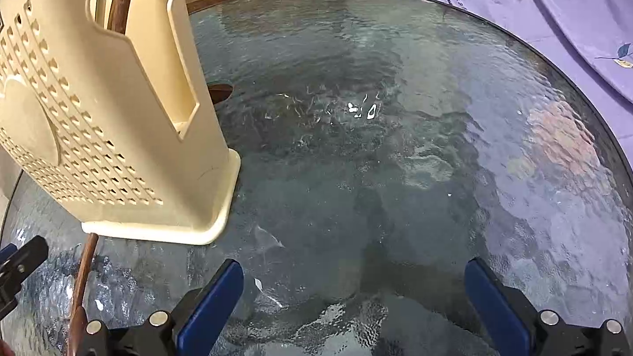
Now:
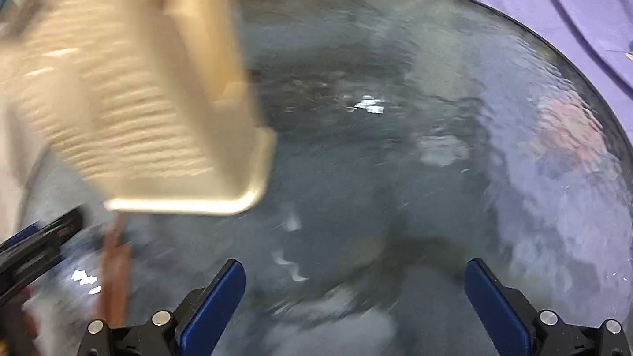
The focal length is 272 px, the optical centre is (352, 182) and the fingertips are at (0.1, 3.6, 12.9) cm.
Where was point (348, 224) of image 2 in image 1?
[326, 253]
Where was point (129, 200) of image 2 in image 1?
[99, 225]
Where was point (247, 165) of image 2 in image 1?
[215, 191]
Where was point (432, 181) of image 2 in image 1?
[415, 207]
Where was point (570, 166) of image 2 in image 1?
[562, 183]
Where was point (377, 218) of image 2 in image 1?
[358, 245]
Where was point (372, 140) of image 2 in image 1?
[351, 161]
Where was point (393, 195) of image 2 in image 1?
[373, 221]
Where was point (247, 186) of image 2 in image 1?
[214, 216]
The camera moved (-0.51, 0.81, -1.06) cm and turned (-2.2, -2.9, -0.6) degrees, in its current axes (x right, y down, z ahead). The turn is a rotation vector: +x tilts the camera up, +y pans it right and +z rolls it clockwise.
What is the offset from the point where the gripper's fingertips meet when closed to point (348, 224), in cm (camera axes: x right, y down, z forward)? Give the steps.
Match in image 1: (326, 253)
Lens distortion: too large to triangulate
Depth by eye ≈ 13.7 cm
Right of the camera = (x − centre x) × depth / focal length = (348 − 352) × 13.7 / 272 = -0.2 cm
Down from the camera = (y − centre y) × depth / focal length = (224 − 182) × 13.7 / 272 = 2.1 cm
Offset = (right, down, depth) − fingertips = (-0.2, 2.1, 13.7) − (0.1, 3.6, 12.9) = (-0.3, -1.5, 0.8) cm
Between the fingers? maybe
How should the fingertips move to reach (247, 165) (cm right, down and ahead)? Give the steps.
Match in image 1: (215, 191)
Lens distortion: too large to triangulate
Depth by eye ≈ 13.8 cm
Right of the camera ≈ -5.6 cm
Down from the camera ≈ -0.9 cm
Offset = (right, down, depth) − fingertips = (-5.6, -0.9, 13.8) − (0.1, 3.6, 12.9) = (-5.7, -4.5, 0.9) cm
Between the fingers? no
